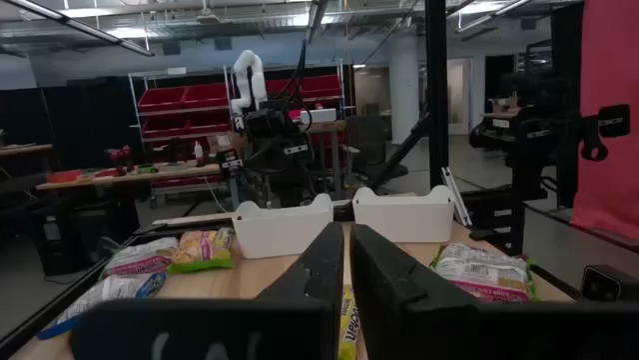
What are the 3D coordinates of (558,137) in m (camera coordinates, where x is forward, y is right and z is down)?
(0.704, 0.521, -0.100)

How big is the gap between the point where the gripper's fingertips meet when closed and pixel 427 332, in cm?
6.1

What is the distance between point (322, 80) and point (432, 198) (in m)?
3.886

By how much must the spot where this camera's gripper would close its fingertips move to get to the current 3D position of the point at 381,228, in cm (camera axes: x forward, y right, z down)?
(53.7, 11.0, 7.2)

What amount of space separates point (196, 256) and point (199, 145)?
277.4 centimetres

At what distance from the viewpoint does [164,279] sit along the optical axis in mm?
552

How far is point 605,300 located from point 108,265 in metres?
0.741

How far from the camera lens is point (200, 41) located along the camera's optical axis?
15.203 feet

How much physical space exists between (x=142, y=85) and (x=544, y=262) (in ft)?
15.337

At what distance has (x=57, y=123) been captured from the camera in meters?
3.721

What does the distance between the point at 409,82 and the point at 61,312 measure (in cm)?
480.8

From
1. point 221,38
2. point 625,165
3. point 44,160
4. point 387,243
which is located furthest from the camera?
point 221,38

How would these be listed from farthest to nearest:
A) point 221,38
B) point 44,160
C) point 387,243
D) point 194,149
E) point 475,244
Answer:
point 221,38 → point 44,160 → point 194,149 → point 475,244 → point 387,243

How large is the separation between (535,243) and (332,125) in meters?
1.830

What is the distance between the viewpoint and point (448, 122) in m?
0.764

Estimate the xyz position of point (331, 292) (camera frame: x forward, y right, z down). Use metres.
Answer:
(0.062, 0.002, 0.021)

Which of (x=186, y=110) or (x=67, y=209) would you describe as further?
(x=186, y=110)

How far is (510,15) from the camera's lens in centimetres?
450.4

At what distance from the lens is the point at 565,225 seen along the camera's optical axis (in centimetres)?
271.6

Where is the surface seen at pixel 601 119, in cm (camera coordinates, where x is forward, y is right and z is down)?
(63.0, 55.1, -12.5)

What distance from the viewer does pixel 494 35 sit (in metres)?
4.512

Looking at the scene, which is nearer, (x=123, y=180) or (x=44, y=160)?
(x=123, y=180)

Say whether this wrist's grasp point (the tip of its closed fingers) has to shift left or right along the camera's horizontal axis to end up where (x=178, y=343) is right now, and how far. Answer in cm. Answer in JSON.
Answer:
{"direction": "left", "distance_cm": 2.6}

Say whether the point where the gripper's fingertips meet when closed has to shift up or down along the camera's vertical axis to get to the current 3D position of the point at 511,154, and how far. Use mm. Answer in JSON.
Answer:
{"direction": "up", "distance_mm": 91}

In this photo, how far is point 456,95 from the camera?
4.519 m

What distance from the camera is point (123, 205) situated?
287.1 centimetres
